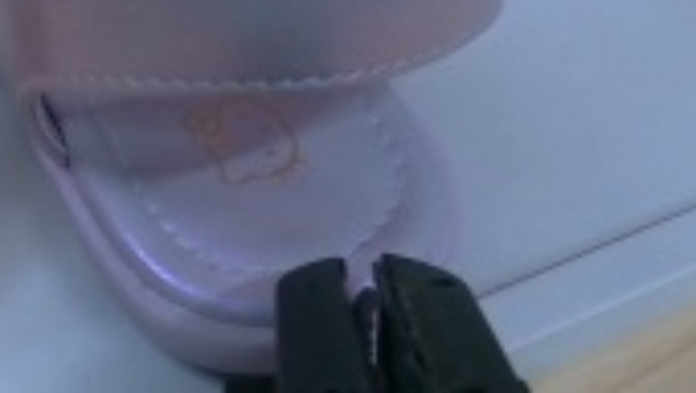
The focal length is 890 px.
**How far off is pixel (476, 223) from whoever took this picture (millimetres)? Tell me briefly.**
139 millimeters, roughly.

**I need the actual distance from pixel (571, 79) to pixel (407, 210), not the on-screen one. I need it in millimetres. Answer in a sentence.**
The distance is about 57 millimeters.

**Need to know the nearer one: pixel (407, 210) or pixel (493, 149). Answer in a sentence.**
I'd say pixel (407, 210).

**Compare pixel (571, 79) with pixel (337, 141): which one is closer to the camera? Answer in a sentence.**
Pixel (337, 141) is closest.

**In the actual world, pixel (476, 223) is how far from pixel (280, 214) (millimetres)? Answer in a sentence.**
My estimate is 36 millimeters.

**Could you estimate how far pixel (333, 145) is from the camera (millimetres)? Answer in a sentence.**
It's roughly 124 millimeters from the lens.

